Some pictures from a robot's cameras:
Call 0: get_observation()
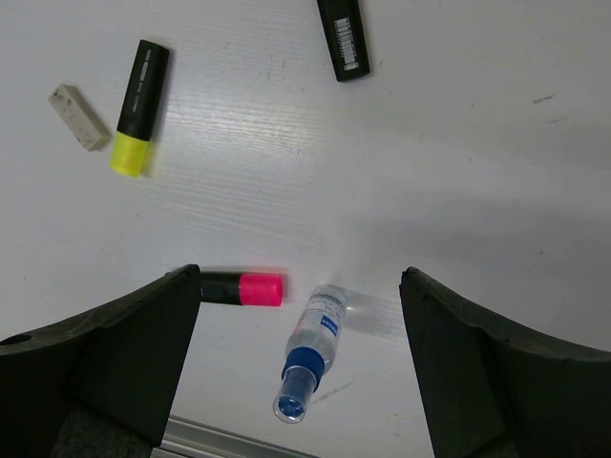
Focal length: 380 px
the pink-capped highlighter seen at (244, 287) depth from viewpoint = 30.2 centimetres
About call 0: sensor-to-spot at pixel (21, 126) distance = 32.9 centimetres
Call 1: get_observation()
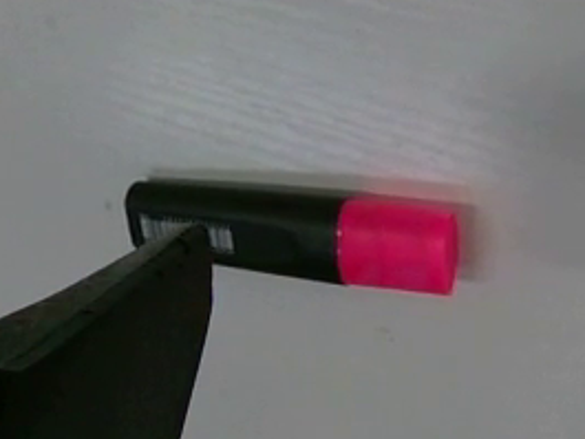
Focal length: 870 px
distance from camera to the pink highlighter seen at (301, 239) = 25.6 centimetres
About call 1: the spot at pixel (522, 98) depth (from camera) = 22.5 centimetres
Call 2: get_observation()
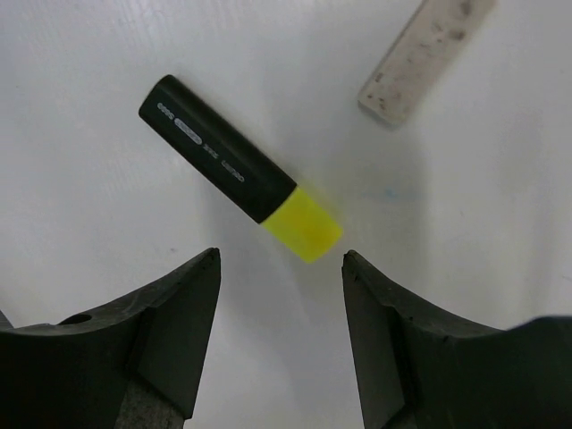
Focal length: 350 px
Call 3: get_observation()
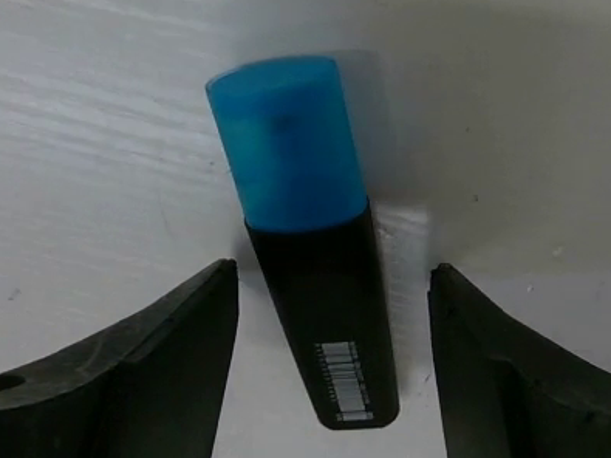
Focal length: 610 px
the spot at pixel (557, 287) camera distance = 14.6 centimetres
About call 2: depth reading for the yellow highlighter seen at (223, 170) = 15.3 centimetres
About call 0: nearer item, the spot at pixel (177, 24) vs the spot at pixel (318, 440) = the spot at pixel (177, 24)
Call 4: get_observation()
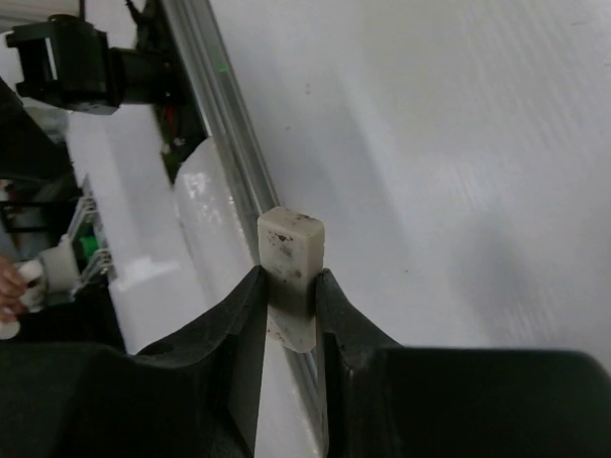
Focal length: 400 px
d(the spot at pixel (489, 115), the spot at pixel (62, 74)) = 37.8 centimetres
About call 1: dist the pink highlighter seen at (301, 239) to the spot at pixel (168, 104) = 5.9 centimetres
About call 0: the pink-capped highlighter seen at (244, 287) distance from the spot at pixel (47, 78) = 24.4 centimetres
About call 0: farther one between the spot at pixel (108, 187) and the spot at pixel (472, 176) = the spot at pixel (108, 187)
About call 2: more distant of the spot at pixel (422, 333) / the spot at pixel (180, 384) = the spot at pixel (180, 384)
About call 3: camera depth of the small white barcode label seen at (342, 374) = 15.5 centimetres
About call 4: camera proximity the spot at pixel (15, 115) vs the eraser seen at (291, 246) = the eraser seen at (291, 246)
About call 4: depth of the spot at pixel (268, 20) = 34.2 centimetres
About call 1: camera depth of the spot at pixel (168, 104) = 27.1 centimetres
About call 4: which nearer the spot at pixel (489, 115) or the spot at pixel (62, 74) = the spot at pixel (489, 115)
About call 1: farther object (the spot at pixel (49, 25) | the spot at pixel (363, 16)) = the spot at pixel (49, 25)
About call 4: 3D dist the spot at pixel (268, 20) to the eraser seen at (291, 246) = 28.6 centimetres
